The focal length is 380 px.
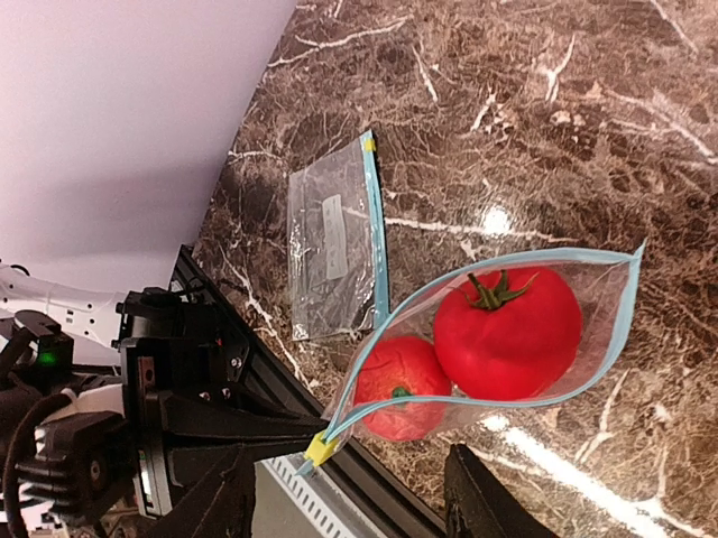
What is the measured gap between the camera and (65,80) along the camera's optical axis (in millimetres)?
417

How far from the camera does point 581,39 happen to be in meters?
0.238

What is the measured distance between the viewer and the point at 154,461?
157 millimetres

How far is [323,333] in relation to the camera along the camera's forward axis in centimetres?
38.7

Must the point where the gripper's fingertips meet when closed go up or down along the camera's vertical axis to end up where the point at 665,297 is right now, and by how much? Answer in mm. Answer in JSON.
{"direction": "up", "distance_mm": 34}

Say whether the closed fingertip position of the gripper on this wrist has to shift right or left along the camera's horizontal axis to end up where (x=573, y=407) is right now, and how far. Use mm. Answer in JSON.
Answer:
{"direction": "right", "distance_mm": 153}

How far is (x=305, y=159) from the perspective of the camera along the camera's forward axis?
453mm

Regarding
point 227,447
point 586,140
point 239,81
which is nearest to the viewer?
point 227,447

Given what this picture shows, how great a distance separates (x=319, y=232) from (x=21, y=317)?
302mm

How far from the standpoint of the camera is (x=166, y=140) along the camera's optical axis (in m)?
0.568

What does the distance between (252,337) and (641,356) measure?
41.8cm

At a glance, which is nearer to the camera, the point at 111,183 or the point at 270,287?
the point at 270,287

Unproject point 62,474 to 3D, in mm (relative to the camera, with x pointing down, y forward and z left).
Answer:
(65, 86, 90)

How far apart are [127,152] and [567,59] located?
609 millimetres

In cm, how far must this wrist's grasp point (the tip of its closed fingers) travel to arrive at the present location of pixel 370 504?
28.0

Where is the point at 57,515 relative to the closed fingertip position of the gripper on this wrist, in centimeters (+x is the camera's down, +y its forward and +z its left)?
(2.8, -1.1, 9.5)

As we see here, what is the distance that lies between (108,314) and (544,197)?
1.512 feet

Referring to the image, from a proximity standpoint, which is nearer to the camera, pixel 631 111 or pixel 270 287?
pixel 631 111

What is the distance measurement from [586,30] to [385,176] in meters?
0.235

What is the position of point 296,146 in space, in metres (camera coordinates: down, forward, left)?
(-0.157, 0.467, 0.066)

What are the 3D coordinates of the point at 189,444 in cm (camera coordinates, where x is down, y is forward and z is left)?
(8.5, 16.4, 7.8)

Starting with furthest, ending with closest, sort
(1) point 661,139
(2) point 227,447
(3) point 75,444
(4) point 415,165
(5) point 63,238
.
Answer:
1. (5) point 63,238
2. (4) point 415,165
3. (1) point 661,139
4. (2) point 227,447
5. (3) point 75,444

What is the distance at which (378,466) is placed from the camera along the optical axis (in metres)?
0.318

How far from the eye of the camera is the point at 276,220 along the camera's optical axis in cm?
47.2

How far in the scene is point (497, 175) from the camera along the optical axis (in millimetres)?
285

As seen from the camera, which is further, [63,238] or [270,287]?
[63,238]

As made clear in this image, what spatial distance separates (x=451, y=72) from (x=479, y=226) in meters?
0.159
